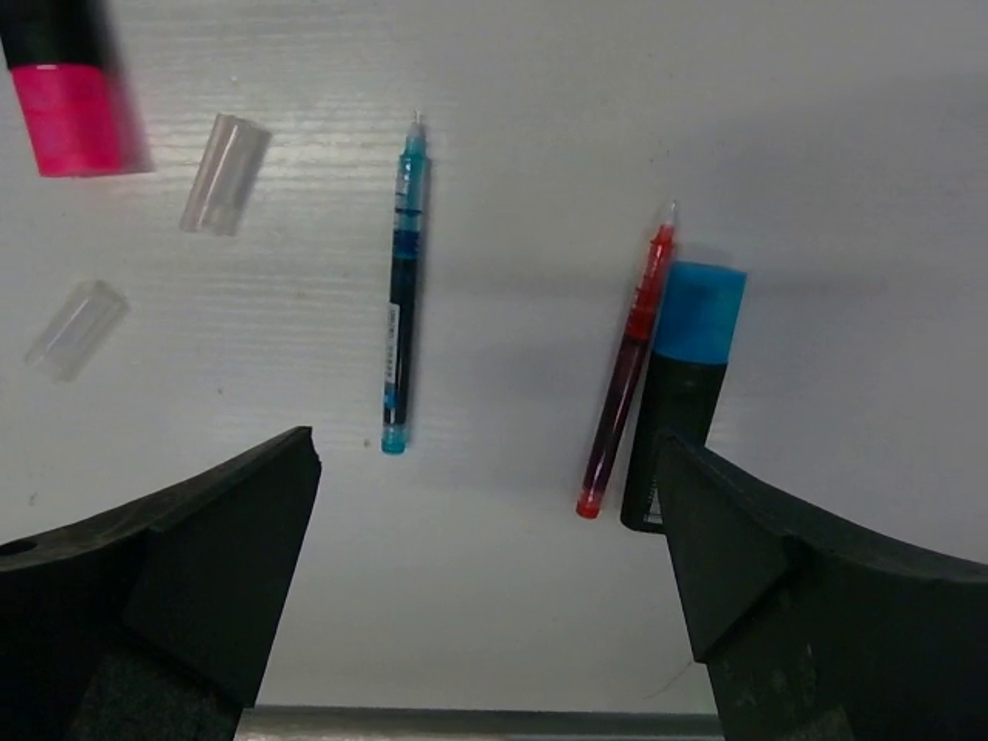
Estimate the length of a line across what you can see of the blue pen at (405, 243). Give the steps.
Actual span ≈ 12.3 cm
Opposite edges: (390, 453), (416, 113)
Span in the image = sqrt((416 - 390)^2 + (453 - 113)^2) = 341 px
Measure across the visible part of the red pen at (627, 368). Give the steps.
Actual span ≈ 12.4 cm
Opposite edges: (586, 518), (674, 202)
Span in the image = sqrt((674 - 586)^2 + (518 - 202)^2) = 328 px
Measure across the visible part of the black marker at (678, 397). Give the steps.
Actual span ≈ 2.6 cm
Opposite edges: (643, 390), (716, 406)
Span in the image = sqrt((716 - 643)^2 + (406 - 390)^2) = 75 px
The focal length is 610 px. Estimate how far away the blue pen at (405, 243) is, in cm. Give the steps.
Distance from the camera = focal length * actual span / span in the image = 610 * 12.3 / 341 = 22.0 cm
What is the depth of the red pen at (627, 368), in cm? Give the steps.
Distance from the camera = focal length * actual span / span in the image = 610 * 12.4 / 328 = 23.1 cm
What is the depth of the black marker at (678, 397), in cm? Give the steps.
Distance from the camera = focal length * actual span / span in the image = 610 * 2.6 / 75 = 21.1 cm
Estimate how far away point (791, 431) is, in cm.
23.4
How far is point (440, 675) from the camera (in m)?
0.27
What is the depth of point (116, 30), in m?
0.20
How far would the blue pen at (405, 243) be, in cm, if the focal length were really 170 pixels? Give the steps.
Distance from the camera = focal length * actual span / span in the image = 170 * 12.3 / 341 = 6.1 cm
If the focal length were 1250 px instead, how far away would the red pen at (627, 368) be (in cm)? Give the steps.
Distance from the camera = focal length * actual span / span in the image = 1250 * 12.4 / 328 = 47.3 cm
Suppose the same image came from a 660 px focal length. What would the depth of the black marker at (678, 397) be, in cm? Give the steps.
Distance from the camera = focal length * actual span / span in the image = 660 * 2.6 / 75 = 22.9 cm
